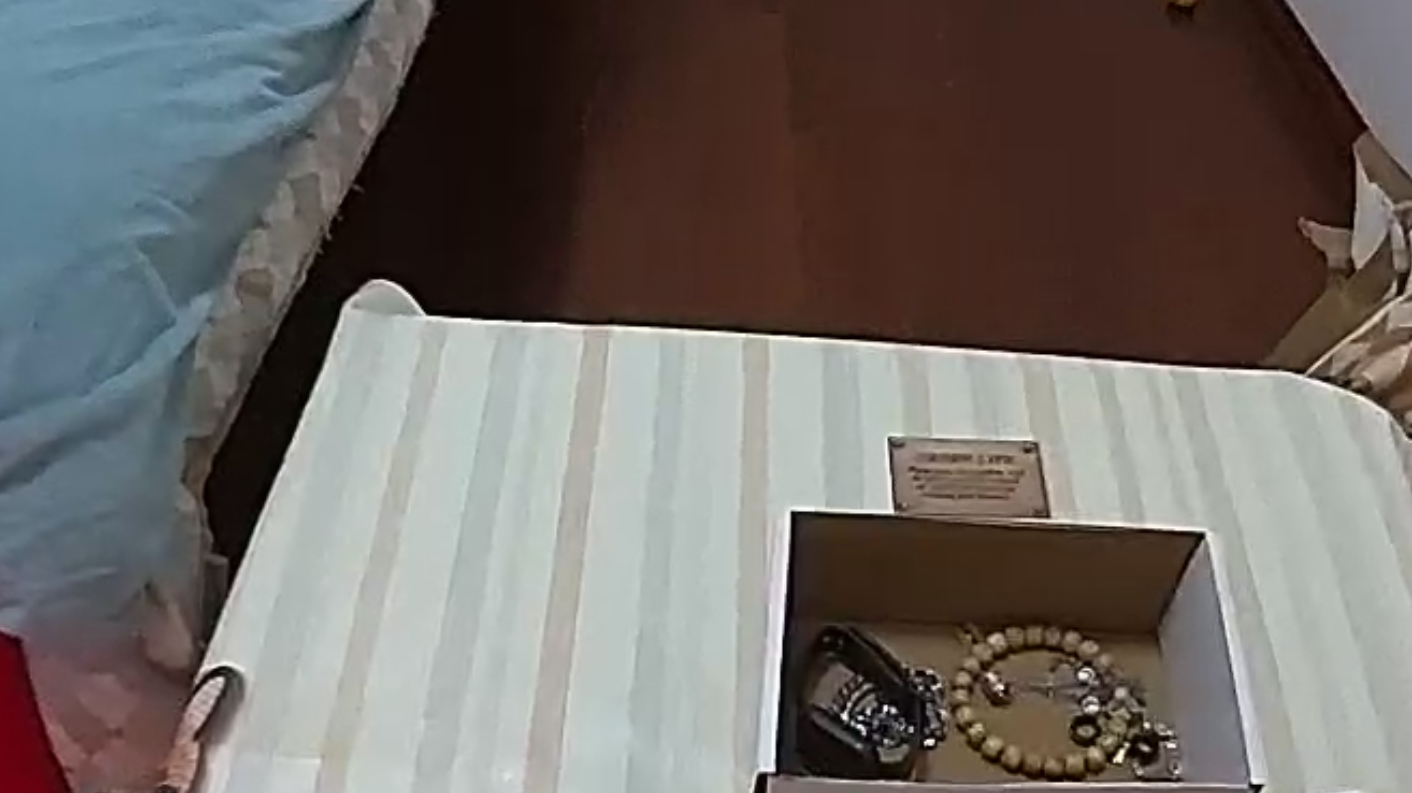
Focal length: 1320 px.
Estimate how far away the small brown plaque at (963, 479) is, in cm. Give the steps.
True size ≈ 7.5 cm
Edges: (892, 478), (1044, 482)
Size in the image = √((1044 − 892)² + (482 − 478)²) = 152 px
Depth = focal length × true size ÷ size in the image = 1320 × 7.5 ÷ 152 = 65.1 cm
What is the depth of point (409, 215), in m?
1.481
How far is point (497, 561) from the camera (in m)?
0.588
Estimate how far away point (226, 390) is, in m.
0.715
